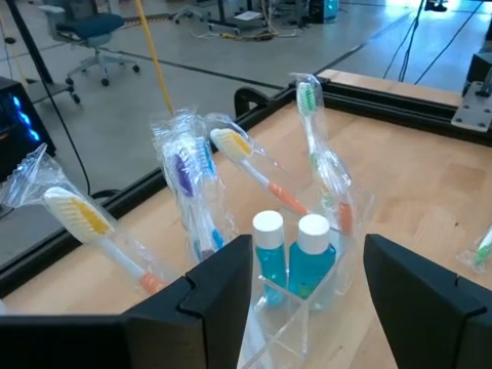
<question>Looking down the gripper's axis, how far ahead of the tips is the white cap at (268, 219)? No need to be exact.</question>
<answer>I'd say 124 millimeters.</answer>
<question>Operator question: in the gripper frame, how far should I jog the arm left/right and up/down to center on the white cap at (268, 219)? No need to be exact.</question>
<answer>Shift 17 millimeters to the left and 50 millimeters down.</answer>
